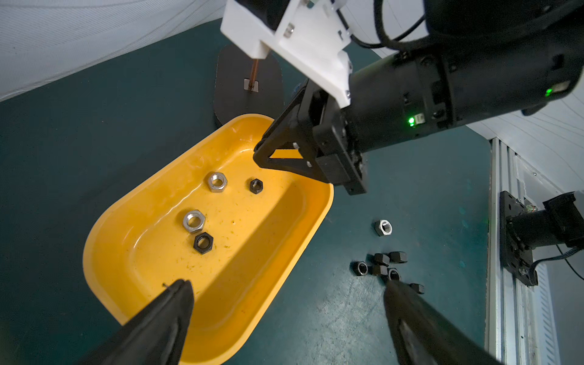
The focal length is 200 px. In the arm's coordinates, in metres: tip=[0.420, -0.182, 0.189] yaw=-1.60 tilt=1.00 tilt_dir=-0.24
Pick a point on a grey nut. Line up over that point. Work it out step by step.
Grey nut: pixel (384, 228)
Spot straight below the gripper: (243, 294)
Offset right in the image ≈ 0.227 m
Offset up in the image ≈ 0.093 m
Image right, in the arm's axes = (cos(yaw), sin(yaw)) = (cos(-1.60), sin(-1.60)) = (-0.029, -1.000)
Image up, in the arm's axes = (-sin(yaw), cos(yaw)) = (1.000, -0.029)
Move = offset right × image right + offset up × image up = 0.227 × (-0.029, -1.000) + 0.093 × (1.000, -0.029) = (0.086, -0.230) m
Goal = tip + move = (0.420, -0.182) + (0.086, -0.230) = (0.506, -0.412) m
Length of the move = √(0.086² + (-0.230)²) = 0.246 m
Lined up already (within 0.02 m)? 0.246 ≥ 0.02, so no
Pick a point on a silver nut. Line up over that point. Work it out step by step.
Silver nut: pixel (217, 180)
Spot straight below the gripper: (243, 294)
Offset right in the image ≈ -0.050 m
Offset up in the image ≈ 0.131 m
Image right, in the arm's axes = (cos(yaw), sin(yaw)) = (cos(-1.60), sin(-1.60)) = (-0.029, -1.000)
Image up, in the arm's axes = (-sin(yaw), cos(yaw)) = (1.000, -0.029)
Move = offset right × image right + offset up × image up = -0.050 × (-0.029, -1.000) + 0.131 × (1.000, -0.029) = (0.132, 0.046) m
Goal = tip + move = (0.420, -0.182) + (0.132, 0.046) = (0.552, -0.136) m
Length of the move = √(0.132² + 0.046²) = 0.140 m
Lined up already (within 0.02 m)? 0.140 ≥ 0.02, so no
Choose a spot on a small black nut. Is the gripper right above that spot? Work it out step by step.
Small black nut: pixel (398, 256)
Spot straight below the gripper: (243, 294)
Offset right in the image ≈ 0.225 m
Offset up in the image ≈ 0.048 m
Image right, in the arm's axes = (cos(yaw), sin(yaw)) = (cos(-1.60), sin(-1.60)) = (-0.029, -1.000)
Image up, in the arm's axes = (-sin(yaw), cos(yaw)) = (1.000, -0.029)
Move = offset right × image right + offset up × image up = 0.225 × (-0.029, -1.000) + 0.048 × (1.000, -0.029) = (0.041, -0.226) m
Goal = tip + move = (0.420, -0.182) + (0.041, -0.226) = (0.461, -0.408) m
Length of the move = √(0.041² + (-0.226)²) = 0.230 m
Lined up (within 0.02 m)? 0.230 ≥ 0.02, so no
